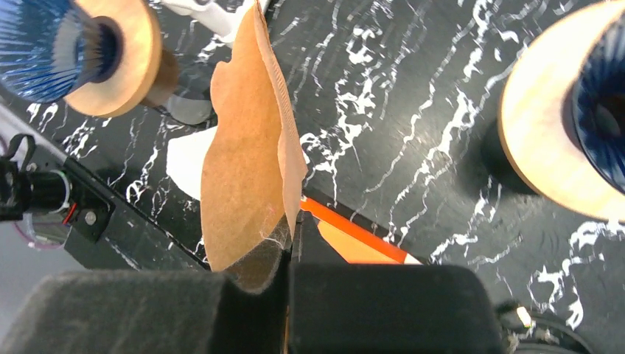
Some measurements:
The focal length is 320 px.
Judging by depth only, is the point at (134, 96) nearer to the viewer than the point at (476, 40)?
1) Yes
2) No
1) Yes
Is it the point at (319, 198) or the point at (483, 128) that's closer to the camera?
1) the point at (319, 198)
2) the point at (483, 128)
2) the point at (483, 128)
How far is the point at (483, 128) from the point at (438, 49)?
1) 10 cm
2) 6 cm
1) 10 cm
